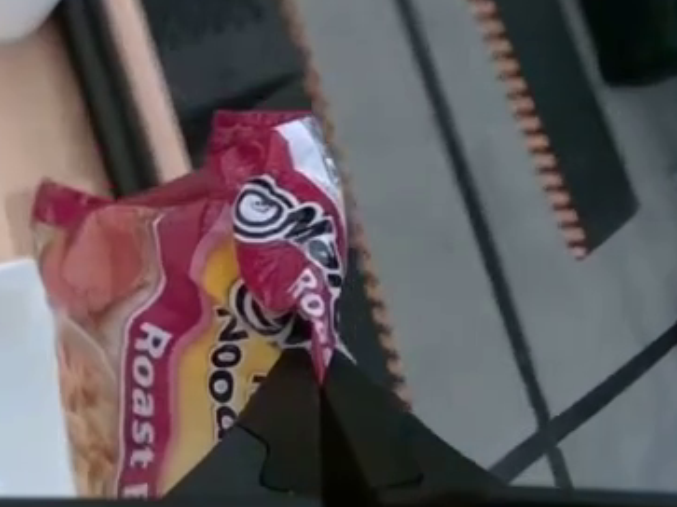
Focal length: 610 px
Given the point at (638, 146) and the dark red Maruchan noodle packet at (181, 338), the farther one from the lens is the point at (638, 146).
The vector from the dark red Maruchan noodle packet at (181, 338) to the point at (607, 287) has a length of 2.32 meters.
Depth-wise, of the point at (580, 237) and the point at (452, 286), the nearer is the point at (452, 286).
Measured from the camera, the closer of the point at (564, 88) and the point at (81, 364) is the point at (81, 364).
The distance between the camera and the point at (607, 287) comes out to 2.23 meters.
